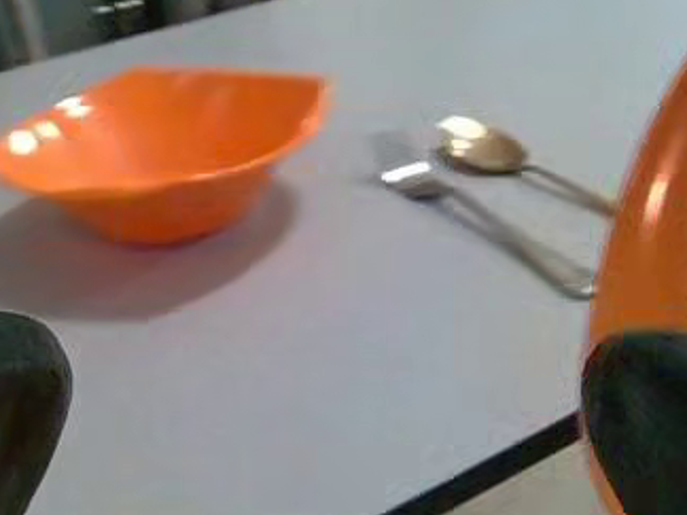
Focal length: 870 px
3D dist the point at (x=34, y=155) to the point at (x=278, y=480): 0.26 m
3D dist the point at (x=399, y=316) to the point at (x=658, y=463): 0.28 m
3D dist the point at (x=416, y=480) to the point at (x=253, y=469): 0.06 m
distance camera to the point at (x=399, y=316): 0.37 m
the point at (x=253, y=469) depth: 0.29 m
the point at (x=416, y=480) z-depth: 0.28 m
